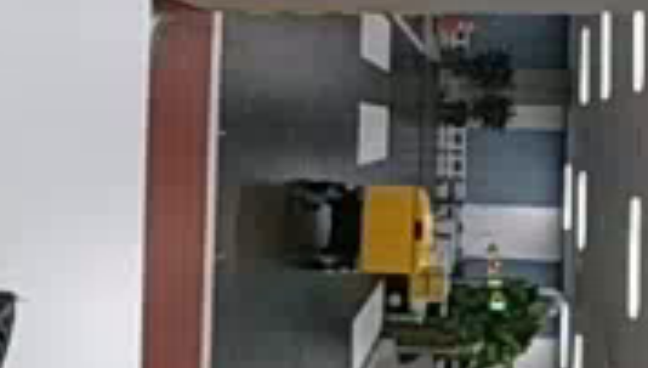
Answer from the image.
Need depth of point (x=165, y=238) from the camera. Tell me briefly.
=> 2.8 meters, roughly.
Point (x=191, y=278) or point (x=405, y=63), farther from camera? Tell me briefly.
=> Point (x=405, y=63), it's more distant.
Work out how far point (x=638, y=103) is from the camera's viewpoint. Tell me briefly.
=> The depth is 8.3 meters.
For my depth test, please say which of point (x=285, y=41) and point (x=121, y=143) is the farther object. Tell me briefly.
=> Point (x=285, y=41) is further away.
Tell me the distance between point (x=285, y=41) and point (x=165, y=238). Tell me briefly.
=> About 1.8 meters apart.
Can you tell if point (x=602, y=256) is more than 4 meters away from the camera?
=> yes
